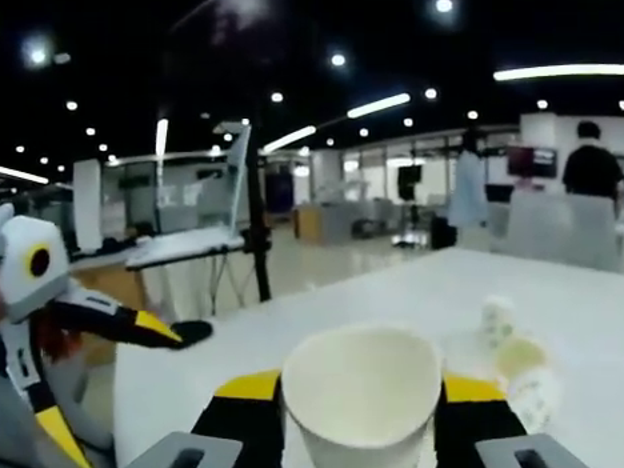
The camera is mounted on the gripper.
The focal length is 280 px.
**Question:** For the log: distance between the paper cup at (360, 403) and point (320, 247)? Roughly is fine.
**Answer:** The distance is about 532 centimetres.

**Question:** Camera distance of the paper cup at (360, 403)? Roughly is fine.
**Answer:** Depth: 8 centimetres.

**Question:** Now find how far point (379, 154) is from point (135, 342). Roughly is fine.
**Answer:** Close to 589 centimetres.

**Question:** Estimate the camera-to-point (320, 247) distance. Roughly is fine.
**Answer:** 539 centimetres from the camera.

